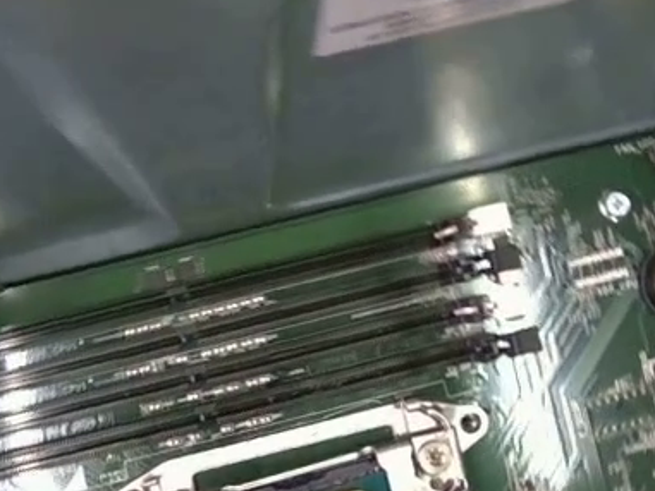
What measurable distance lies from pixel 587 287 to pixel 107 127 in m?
0.142

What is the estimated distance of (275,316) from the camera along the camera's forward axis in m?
0.174

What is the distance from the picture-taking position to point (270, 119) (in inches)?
3.84

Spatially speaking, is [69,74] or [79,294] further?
[79,294]

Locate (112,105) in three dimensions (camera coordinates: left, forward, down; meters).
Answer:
(0.025, 0.079, -0.016)

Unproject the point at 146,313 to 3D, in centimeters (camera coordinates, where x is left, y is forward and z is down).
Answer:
(4.6, 17.1, 1.7)

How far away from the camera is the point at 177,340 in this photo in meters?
0.171

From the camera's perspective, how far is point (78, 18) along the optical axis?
58 millimetres

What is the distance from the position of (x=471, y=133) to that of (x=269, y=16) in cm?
8.3

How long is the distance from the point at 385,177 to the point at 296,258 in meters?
0.031

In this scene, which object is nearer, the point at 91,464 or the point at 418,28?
the point at 418,28

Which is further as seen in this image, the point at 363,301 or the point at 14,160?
the point at 363,301

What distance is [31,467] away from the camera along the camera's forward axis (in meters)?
0.164

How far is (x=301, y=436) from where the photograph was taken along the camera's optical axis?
172 mm

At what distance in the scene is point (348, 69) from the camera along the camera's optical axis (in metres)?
0.086

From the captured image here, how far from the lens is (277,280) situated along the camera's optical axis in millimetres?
175

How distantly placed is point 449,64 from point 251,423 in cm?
10.9
